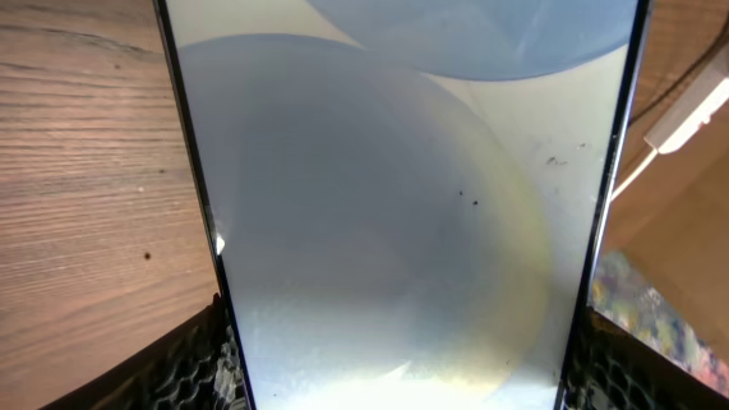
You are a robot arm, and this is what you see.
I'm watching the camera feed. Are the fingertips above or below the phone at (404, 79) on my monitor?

below

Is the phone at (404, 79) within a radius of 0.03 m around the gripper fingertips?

no

